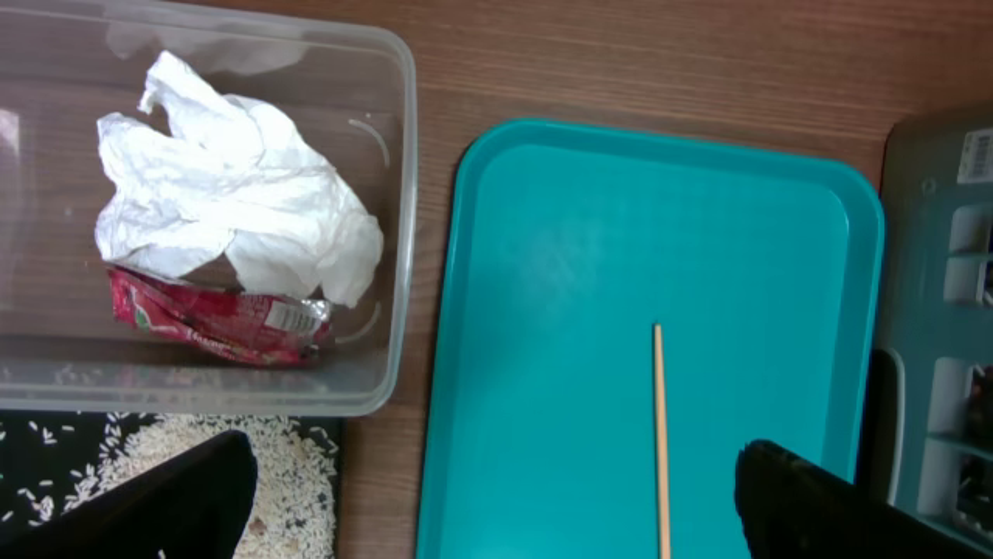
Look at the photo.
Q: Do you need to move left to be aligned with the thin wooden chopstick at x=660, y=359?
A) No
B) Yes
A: A
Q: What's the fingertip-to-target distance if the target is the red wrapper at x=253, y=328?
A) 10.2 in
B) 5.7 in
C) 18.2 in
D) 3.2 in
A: A
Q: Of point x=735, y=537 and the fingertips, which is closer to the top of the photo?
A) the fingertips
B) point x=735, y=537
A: A
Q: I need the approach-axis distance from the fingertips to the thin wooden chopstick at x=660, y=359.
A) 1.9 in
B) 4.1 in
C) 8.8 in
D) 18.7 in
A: C
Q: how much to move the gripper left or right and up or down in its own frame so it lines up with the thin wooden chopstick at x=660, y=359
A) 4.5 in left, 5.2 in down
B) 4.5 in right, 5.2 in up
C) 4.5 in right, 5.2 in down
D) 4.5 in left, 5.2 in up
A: C
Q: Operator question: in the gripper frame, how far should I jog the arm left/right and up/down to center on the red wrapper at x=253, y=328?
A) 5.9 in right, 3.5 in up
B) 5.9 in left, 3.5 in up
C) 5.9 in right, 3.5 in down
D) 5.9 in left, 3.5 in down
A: D
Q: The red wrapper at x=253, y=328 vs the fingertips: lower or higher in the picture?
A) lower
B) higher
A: B
